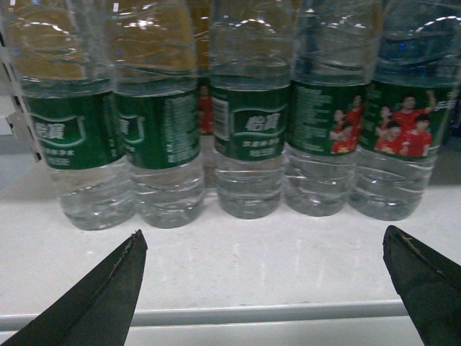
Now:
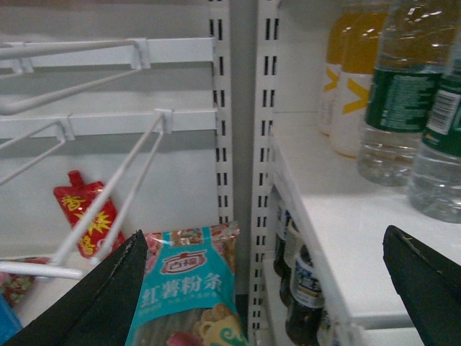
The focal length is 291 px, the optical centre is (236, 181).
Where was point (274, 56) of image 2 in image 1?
hidden
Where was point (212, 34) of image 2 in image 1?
out of view
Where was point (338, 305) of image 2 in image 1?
out of view
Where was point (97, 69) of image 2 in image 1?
out of view
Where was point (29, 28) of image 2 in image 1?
out of view
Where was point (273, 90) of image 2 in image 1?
hidden
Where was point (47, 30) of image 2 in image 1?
out of view
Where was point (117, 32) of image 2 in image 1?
out of view
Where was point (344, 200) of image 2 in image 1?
[47, 204]
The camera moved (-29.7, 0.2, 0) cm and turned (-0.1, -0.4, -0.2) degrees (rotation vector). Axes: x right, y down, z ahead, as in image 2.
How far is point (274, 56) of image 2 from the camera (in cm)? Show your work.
Match in image 1: hidden, so can't triangulate
Depth ~ 42.9 cm
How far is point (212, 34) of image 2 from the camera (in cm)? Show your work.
Match in image 1: out of view, so can't triangulate
Depth ~ 41.0 cm
